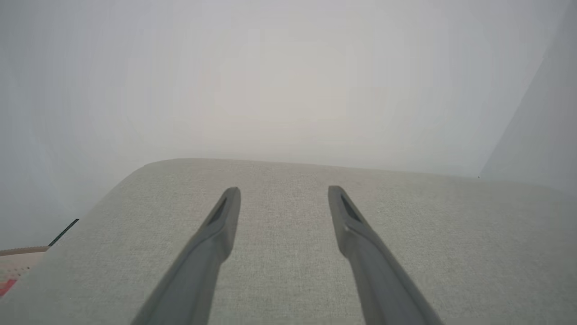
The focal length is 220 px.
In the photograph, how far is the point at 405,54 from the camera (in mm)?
540

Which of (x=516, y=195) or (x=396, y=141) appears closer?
(x=516, y=195)

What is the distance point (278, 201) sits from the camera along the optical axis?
348 millimetres

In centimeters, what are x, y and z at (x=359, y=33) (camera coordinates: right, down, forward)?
(16.9, -28.4, 50.6)

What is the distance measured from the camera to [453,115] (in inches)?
25.00

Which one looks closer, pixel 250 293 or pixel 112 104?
pixel 250 293

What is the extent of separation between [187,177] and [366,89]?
0.475m

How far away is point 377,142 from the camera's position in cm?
65.1

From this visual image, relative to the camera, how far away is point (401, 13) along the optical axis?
1.608ft

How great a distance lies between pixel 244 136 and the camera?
1.993 feet

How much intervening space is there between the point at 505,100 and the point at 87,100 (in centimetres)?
115.7

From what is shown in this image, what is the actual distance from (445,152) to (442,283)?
0.579 metres

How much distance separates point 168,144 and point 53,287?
1.435 ft

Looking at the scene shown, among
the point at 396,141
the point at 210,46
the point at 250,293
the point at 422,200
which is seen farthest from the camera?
the point at 396,141

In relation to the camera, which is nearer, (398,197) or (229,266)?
(229,266)

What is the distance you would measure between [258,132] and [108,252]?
0.414m

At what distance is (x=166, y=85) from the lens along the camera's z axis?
1.751 ft

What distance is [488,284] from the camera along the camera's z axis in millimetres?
237

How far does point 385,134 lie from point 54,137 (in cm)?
92.8

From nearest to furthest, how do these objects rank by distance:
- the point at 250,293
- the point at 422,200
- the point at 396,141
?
the point at 250,293, the point at 422,200, the point at 396,141

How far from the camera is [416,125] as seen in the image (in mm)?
638

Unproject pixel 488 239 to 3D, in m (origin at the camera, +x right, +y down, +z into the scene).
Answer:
(0.276, 0.113, 0.289)

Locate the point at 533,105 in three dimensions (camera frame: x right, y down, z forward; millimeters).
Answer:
(758, -154, 637)
